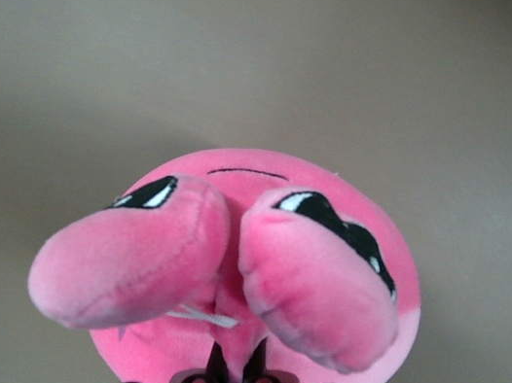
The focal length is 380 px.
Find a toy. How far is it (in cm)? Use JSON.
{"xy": [232, 248], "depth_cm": 12.9}
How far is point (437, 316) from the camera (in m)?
0.334
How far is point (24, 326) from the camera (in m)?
0.342
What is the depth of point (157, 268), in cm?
10.6
